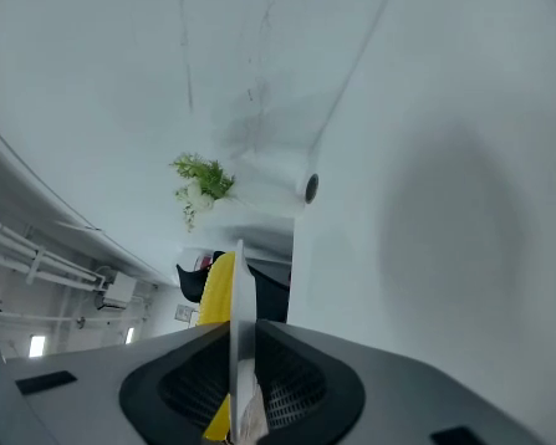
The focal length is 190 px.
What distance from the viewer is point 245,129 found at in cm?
44.2

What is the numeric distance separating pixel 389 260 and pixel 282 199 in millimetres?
312

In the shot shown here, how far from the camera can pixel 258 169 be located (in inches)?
22.19

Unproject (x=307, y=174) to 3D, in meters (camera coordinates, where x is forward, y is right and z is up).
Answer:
(0.488, 0.079, 0.125)

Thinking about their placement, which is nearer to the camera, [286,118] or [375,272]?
[375,272]

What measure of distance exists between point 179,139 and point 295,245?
17.30 inches

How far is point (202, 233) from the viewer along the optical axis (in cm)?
106.3

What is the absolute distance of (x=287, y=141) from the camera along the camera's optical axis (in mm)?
467

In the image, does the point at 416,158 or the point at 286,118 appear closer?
the point at 416,158

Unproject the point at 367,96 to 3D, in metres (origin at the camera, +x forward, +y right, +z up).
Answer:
(0.255, 0.144, 0.194)

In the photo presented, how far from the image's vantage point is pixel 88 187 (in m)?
0.678

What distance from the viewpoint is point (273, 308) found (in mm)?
1035

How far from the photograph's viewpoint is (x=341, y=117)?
340 mm

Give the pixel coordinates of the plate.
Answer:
[236, 285]

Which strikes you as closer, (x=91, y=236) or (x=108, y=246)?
(x=91, y=236)

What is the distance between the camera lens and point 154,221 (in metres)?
0.980

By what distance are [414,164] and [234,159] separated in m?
0.469

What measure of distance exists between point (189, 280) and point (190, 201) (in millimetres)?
710
